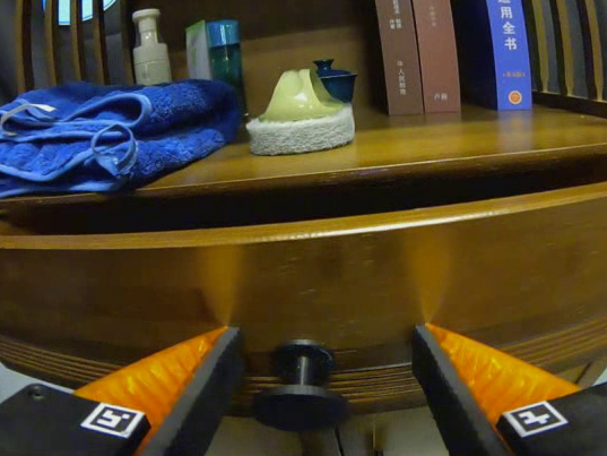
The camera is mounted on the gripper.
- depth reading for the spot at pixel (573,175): 17cm
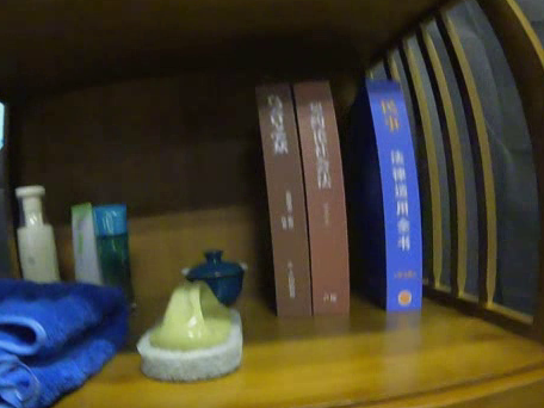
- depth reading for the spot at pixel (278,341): 29cm
